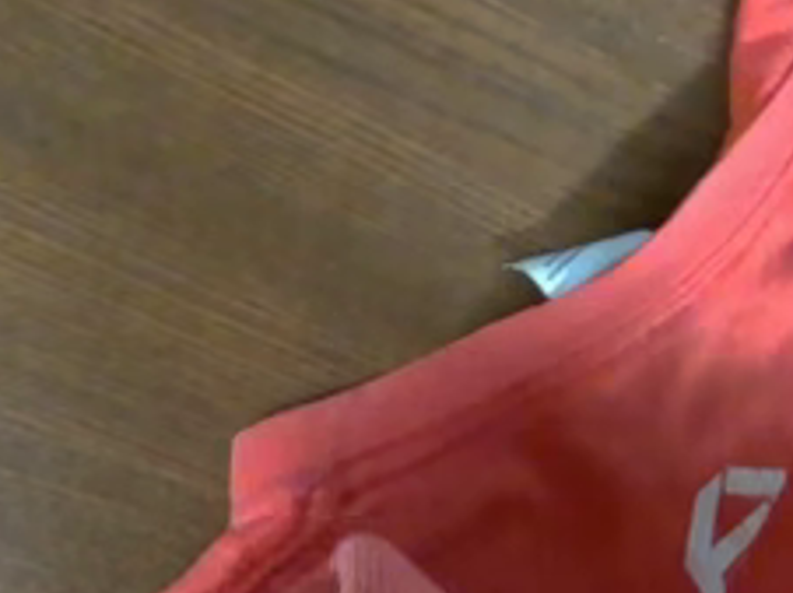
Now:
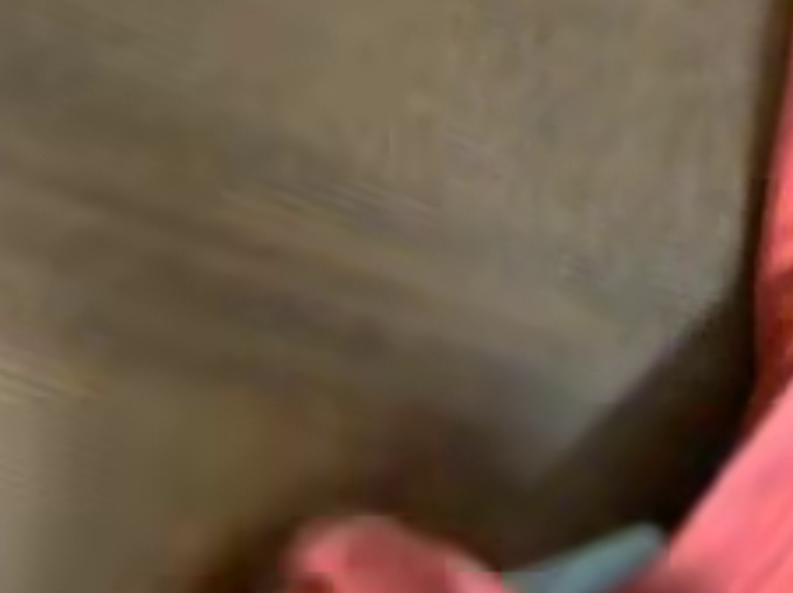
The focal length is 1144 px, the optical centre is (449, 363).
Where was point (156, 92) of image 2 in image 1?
out of view
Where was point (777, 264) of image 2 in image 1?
[747, 37]
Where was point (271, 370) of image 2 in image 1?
[379, 74]
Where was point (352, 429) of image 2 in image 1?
[434, 128]
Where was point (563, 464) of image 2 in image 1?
[586, 177]
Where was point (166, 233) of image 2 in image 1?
out of view
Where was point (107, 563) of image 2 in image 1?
[249, 207]
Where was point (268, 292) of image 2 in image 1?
[380, 14]
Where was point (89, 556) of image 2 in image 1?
[236, 200]
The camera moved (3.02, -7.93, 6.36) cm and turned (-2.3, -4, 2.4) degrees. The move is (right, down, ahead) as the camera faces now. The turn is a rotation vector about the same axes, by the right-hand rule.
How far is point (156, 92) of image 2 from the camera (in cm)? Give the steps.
Same point in image 1: out of view, so can't triangulate
Depth by eye ≈ 18.9 cm
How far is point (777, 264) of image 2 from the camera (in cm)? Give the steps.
Same point in image 1: (747, 37)
Lens distortion: small
With the camera's turn undone = (747, 37) rotated by (2.3, 4, -2.4) degrees = (823, -35)
Parallax in y = -35 - 264 = -299 px
Pixels from centre = -35 - 363 = -398 px
Depth = (focal length × move down - pixels from centre × move ahead) / parallax = (1144 × (-7.93) - (-398) × 6.36) / (-299) = (-9071.92 - (-2531.28)) / (-299) = -6540.64 / (-299) = 21.9 cm
